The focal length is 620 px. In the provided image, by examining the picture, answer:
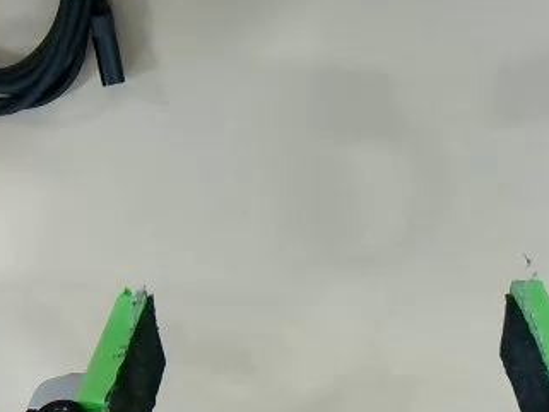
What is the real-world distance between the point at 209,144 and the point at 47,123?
0.084 m

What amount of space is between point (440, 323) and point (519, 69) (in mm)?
126

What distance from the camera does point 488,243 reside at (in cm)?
26.2

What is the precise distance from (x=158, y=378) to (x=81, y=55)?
162mm

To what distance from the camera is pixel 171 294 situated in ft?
1.020

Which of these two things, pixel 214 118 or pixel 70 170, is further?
pixel 70 170

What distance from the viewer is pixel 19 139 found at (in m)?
0.293

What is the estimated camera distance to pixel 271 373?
1.046ft

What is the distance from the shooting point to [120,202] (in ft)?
0.964

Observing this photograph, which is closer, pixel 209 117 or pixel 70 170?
pixel 209 117

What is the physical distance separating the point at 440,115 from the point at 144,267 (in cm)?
16.2

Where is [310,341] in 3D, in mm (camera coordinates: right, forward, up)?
(17, 304, -67)

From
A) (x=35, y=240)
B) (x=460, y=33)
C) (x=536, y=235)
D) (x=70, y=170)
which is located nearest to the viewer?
(x=460, y=33)

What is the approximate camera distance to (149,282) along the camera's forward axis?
12.23 inches

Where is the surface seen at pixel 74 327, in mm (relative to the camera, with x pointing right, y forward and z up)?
(-114, 337, -70)

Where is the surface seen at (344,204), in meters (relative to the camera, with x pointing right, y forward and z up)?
(0.030, 0.269, 0.001)

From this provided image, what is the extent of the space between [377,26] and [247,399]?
0.209m

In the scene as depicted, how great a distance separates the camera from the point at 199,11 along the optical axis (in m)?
0.246

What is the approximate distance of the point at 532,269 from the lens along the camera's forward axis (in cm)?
26.3

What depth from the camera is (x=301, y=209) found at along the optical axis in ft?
0.899

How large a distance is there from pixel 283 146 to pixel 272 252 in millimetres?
52

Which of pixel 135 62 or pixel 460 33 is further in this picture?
pixel 135 62

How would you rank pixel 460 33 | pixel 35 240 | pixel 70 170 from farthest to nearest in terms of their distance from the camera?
pixel 35 240, pixel 70 170, pixel 460 33
